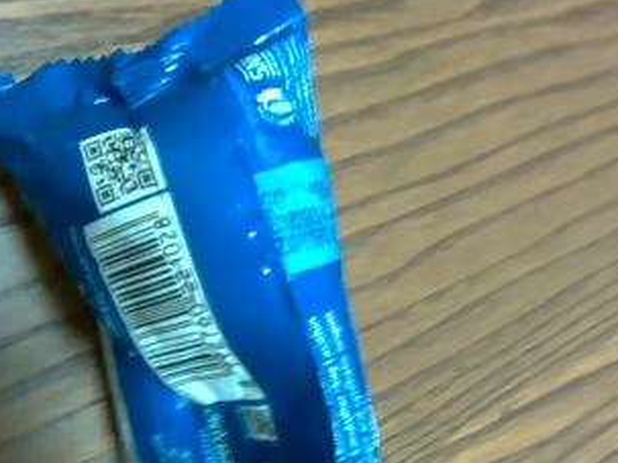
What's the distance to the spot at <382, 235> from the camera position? Estimated at 0.174 m.
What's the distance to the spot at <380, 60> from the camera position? Estimated at 0.184 m.
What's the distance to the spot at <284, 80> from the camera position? Estimated at 0.102 m.
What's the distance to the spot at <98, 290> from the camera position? Estimated at 0.107 m.
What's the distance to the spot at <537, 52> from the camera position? Estimated at 0.224 m.
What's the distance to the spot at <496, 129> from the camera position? Estimated at 0.206 m.
